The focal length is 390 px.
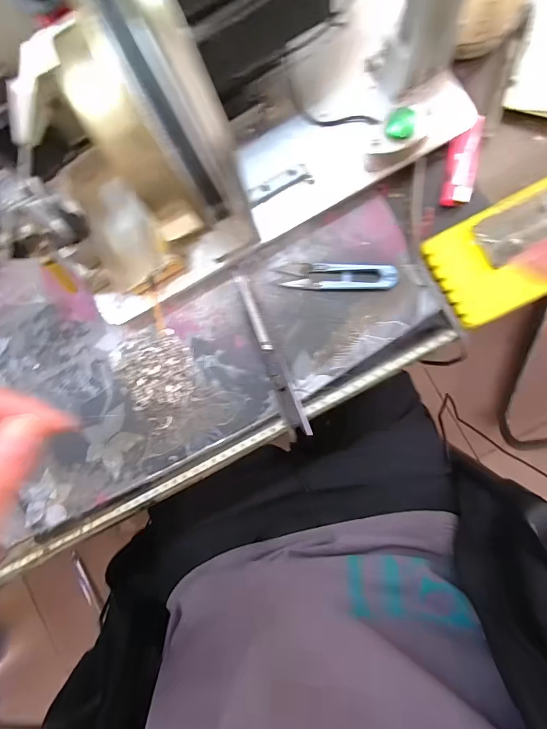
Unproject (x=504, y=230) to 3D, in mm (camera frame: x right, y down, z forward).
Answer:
(185, -107, 314)

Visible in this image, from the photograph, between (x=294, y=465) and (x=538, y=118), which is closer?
(x=538, y=118)

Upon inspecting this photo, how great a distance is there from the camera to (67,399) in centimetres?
36.8

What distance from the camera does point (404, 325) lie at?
0.34 meters

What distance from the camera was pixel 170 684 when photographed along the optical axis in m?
0.36

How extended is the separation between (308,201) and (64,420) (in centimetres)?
25.6

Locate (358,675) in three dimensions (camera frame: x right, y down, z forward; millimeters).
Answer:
(62, 226, 284)

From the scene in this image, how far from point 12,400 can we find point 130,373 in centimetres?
18.8

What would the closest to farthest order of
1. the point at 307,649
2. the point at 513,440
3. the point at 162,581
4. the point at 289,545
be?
the point at 307,649 < the point at 289,545 < the point at 162,581 < the point at 513,440

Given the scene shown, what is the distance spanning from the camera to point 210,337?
0.36 m

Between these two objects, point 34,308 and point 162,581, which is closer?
point 34,308

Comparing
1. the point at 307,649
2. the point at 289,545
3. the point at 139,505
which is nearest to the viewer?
the point at 307,649

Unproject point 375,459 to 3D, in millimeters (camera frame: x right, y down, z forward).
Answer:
(116, 109, 448)

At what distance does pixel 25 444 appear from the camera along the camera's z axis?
170 millimetres

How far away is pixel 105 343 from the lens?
368mm

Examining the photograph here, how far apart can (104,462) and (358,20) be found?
0.45 m

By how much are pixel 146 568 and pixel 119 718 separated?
0.18 m

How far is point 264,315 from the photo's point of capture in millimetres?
345

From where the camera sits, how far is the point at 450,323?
328mm

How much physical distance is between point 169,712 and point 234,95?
0.52 metres

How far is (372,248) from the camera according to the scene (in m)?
0.34

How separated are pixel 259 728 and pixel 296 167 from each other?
0.41 meters

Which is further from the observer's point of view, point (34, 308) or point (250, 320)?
point (34, 308)
